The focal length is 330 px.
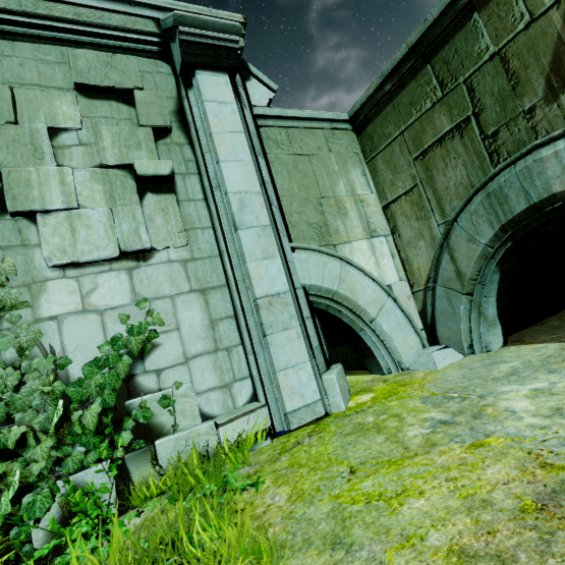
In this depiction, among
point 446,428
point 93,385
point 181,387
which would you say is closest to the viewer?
point 446,428

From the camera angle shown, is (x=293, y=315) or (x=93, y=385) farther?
(x=293, y=315)

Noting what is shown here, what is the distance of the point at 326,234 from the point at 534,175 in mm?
2847

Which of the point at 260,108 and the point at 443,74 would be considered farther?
the point at 260,108

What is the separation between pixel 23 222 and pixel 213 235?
202 centimetres

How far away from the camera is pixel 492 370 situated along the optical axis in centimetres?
399

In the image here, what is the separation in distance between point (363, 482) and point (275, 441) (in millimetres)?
1587

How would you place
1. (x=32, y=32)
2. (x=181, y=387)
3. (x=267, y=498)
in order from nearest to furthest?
(x=267, y=498), (x=181, y=387), (x=32, y=32)

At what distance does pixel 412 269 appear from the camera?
5.75m

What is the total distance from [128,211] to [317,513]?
3.51m

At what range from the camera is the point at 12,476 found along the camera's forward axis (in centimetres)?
287

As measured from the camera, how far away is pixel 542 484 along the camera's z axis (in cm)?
181

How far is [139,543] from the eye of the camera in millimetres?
2226

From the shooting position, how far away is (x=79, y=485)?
3069mm

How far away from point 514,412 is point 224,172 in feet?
13.0

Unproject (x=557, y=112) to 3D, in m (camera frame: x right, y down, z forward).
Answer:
(3.09, -1.92, 3.53)

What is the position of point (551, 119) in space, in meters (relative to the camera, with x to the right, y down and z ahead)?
(3.07, -1.87, 3.59)

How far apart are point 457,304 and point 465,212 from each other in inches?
55.1

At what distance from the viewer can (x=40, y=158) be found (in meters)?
3.67

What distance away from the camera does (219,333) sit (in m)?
4.07

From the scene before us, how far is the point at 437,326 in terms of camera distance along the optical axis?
17.6 ft

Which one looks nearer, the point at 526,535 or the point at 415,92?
the point at 526,535

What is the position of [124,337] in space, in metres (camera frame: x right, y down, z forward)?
(-1.73, 0.60, 3.64)
